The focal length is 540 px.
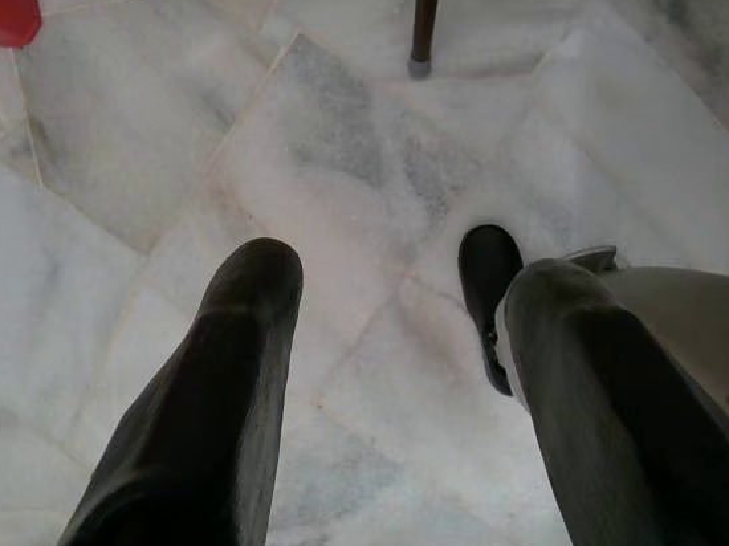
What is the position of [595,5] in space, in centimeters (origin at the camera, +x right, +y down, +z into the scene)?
(25.6, -29.6, 58.7)

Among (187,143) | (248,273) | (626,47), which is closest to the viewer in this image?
(248,273)

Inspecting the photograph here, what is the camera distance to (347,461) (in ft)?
2.219

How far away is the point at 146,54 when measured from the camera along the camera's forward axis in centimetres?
64.5

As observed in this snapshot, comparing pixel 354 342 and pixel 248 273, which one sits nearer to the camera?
pixel 248 273

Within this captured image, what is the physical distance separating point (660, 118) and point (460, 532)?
1.768 feet

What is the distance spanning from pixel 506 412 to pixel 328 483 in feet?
0.783

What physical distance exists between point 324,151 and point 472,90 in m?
0.184

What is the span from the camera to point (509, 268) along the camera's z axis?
597 millimetres

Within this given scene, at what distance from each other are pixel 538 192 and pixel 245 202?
0.344 m

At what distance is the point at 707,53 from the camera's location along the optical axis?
0.581 metres

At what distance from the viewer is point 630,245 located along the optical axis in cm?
60.9

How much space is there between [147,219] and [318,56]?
0.949ft

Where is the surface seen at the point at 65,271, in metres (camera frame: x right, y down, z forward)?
(-0.386, -0.003, 0.694)

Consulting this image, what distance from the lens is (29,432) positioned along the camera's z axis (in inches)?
28.88

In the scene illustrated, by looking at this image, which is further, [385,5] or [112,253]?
[112,253]

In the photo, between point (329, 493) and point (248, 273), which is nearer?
point (248, 273)

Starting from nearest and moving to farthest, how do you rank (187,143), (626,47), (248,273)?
(248,273)
(626,47)
(187,143)

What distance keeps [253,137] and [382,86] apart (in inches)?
6.44

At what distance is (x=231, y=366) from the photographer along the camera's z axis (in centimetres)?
6.6

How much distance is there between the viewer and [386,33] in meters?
0.609

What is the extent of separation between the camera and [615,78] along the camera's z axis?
59.3 cm

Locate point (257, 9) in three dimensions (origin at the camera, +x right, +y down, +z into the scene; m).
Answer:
(-0.126, -0.308, 0.622)
